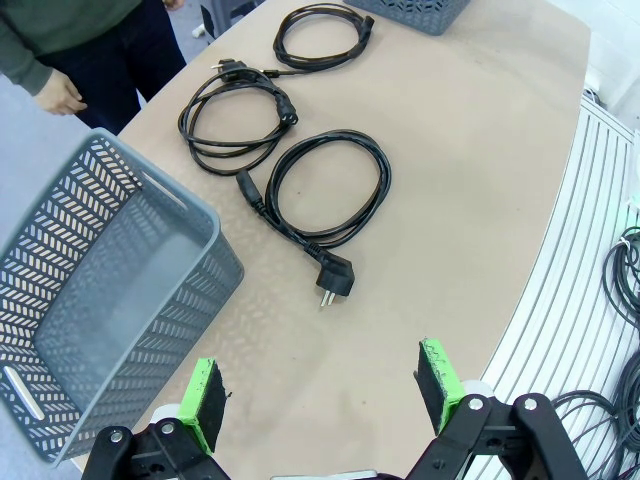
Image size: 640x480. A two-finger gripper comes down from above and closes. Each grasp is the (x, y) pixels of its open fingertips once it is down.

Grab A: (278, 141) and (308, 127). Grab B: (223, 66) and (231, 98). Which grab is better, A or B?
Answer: B

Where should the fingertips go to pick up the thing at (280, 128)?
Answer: [[258, 99], [286, 88]]

